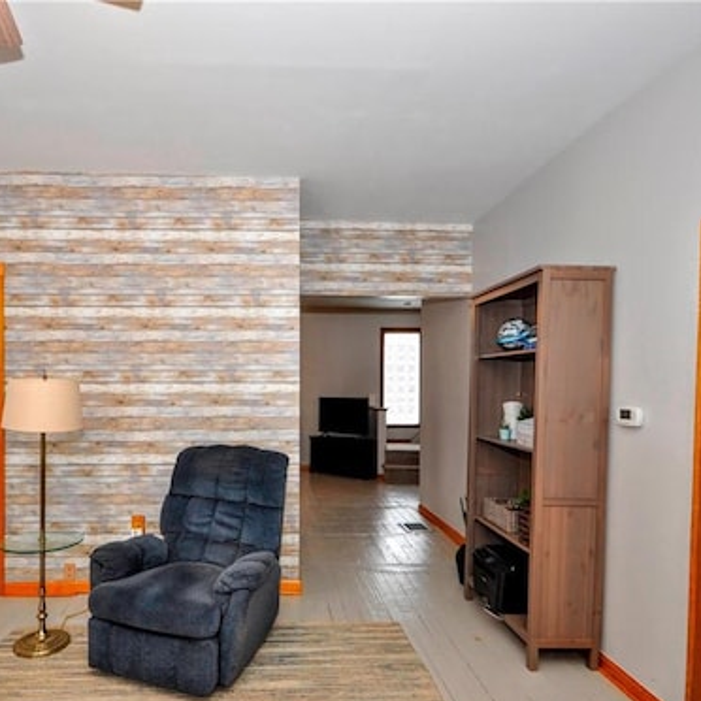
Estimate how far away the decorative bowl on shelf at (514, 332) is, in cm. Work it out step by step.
Opposite edges: (495, 334), (537, 334)
True size ≈ 23.4 cm
Size in pixels = 537 - 495 = 42 px
Focal length ≈ 580 px
Depth = focal length × true size / size in pixels = 580 × 23.4 / 42 = 323.1 cm
